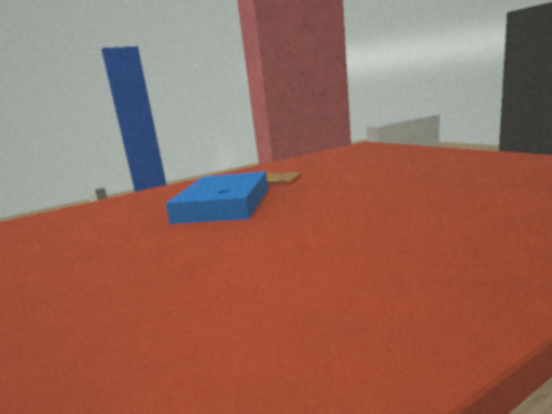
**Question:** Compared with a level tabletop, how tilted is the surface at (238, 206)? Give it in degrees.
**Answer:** 90 degrees

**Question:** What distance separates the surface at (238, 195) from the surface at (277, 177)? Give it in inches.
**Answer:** 6.9 in

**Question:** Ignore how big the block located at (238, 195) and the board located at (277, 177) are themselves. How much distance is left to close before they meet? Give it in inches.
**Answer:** 0.8 in

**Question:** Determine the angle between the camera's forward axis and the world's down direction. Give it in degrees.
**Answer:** 73 degrees

